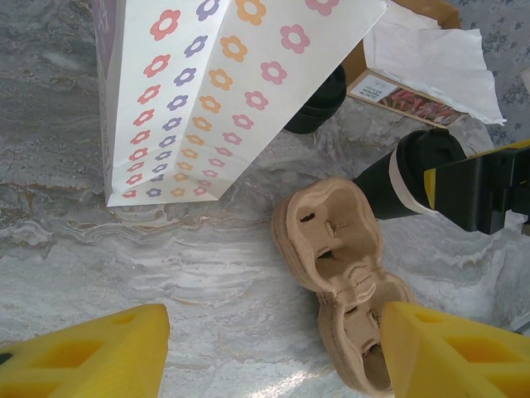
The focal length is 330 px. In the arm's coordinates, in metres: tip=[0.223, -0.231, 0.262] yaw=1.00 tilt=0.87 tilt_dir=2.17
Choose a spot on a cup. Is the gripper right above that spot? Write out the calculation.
Cup: pixel (397, 178)
Spot straight below the gripper: (164, 316)
Offset right in the image ≈ 0.204 m
Offset up in the image ≈ 0.132 m
Image right, in the arm's axes = (cos(yaw), sin(yaw)) = (cos(1.00), sin(1.00)) = (0.540, 0.841)
Image up, in the arm's axes = (-sin(yaw), cos(yaw)) = (-0.841, 0.540)
Move = offset right × image right + offset up × image up = 0.204 × (0.540, 0.841) + 0.132 × (-0.841, 0.540) = (-0.001, 0.243) m
New position = tip + move = (0.223, -0.231) + (-0.001, 0.243) = (0.222, 0.012) m
Distance to move = √((-0.001)² + 0.243²) = 0.243 m
Lined up (within 0.02 m)? 0.243 ≥ 0.02, so no
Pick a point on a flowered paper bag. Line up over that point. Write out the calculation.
Flowered paper bag: pixel (215, 83)
Spot straight below the gripper: (164, 316)
Offset right in the image ≈ -0.007 m (measured parallel to the ground, though from here the point appears right of the landing spot)
Offset up in the image ≈ 0.126 m
Image right, in the arm's axes = (cos(yaw), sin(yaw)) = (cos(1.00), sin(1.00)) = (0.540, 0.841)
Image up, in the arm's axes = (-sin(yaw), cos(yaw)) = (-0.841, 0.540)
Move = offset right × image right + offset up × image up = -0.007 × (0.540, 0.841) + 0.126 × (-0.841, 0.540) = (-0.110, 0.062) m
New position = tip + move = (0.223, -0.231) + (-0.110, 0.062) = (0.113, -0.169) m
Distance to move = √((-0.110)² + 0.062²) = 0.126 m
Lined up to begin with (within 0.02 m)? 0.126 ≥ 0.02, so no
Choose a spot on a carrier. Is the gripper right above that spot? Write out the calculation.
Carrier: pixel (339, 257)
Spot straight below the gripper: (164, 316)
Offset right in the image ≈ 0.171 m
Offset up in the image ≈ 0.059 m
Image right, in the arm's axes = (cos(yaw), sin(yaw)) = (cos(1.00), sin(1.00)) = (0.540, 0.841)
Image up, in the arm's axes = (-sin(yaw), cos(yaw)) = (-0.841, 0.540)
Move = offset right × image right + offset up × image up = 0.171 × (0.540, 0.841) + 0.059 × (-0.841, 0.540) = (0.043, 0.176) m
New position = tip + move = (0.223, -0.231) + (0.043, 0.176) = (0.266, -0.055) m
Distance to move = √(0.043² + 0.176²) = 0.181 m
Lined up (within 0.02 m)? 0.181 ≥ 0.02, so no
